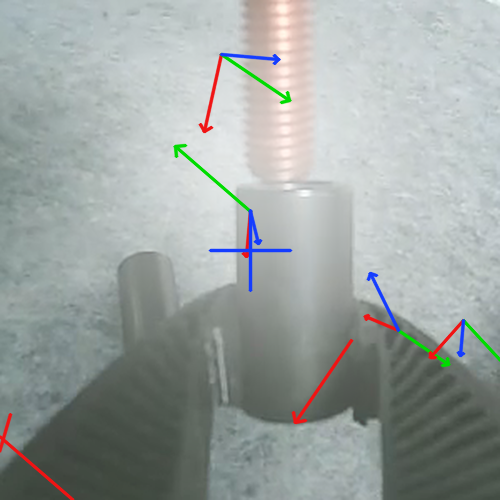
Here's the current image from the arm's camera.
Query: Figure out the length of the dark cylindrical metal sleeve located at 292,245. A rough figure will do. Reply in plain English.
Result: End to end, the dark cylindrical metal sleeve located at 292,245 spans about 3 cm.
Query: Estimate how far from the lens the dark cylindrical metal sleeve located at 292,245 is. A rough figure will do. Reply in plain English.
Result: Along the camera's viewing axis, the dark cylindrical metal sleeve located at 292,245 is 11 cm out.
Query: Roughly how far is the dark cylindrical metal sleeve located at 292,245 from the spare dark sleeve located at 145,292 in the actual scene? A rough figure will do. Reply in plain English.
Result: The straight-line distance between the dark cylindrical metal sleeve located at 292,245 and the spare dark sleeve located at 145,292 is 14 cm.
